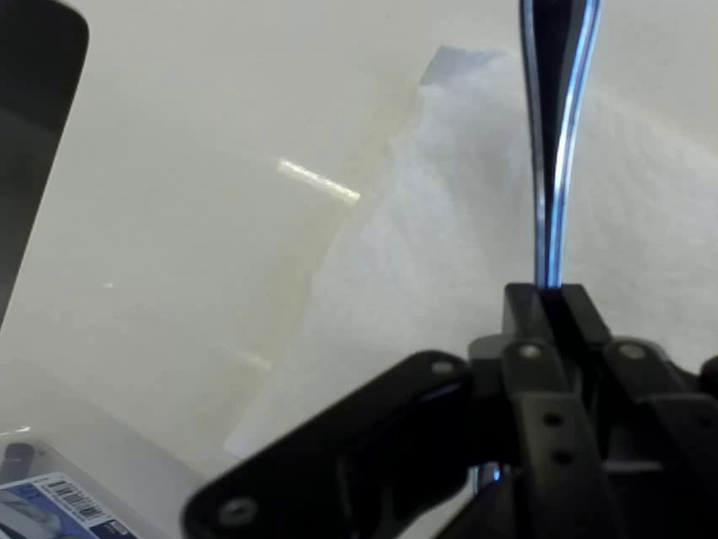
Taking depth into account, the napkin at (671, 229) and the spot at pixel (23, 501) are 25.5cm apart.
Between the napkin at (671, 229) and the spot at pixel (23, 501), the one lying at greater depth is the spot at pixel (23, 501).
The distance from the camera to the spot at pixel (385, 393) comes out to 11.2cm.
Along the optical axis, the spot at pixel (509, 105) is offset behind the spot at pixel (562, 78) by 6.4cm.
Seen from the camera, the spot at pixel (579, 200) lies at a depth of 19.6cm.
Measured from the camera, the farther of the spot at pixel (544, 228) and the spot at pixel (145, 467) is the spot at pixel (145, 467).
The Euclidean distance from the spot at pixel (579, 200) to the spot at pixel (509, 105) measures 4.0cm.
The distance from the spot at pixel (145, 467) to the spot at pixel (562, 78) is 23.2cm.
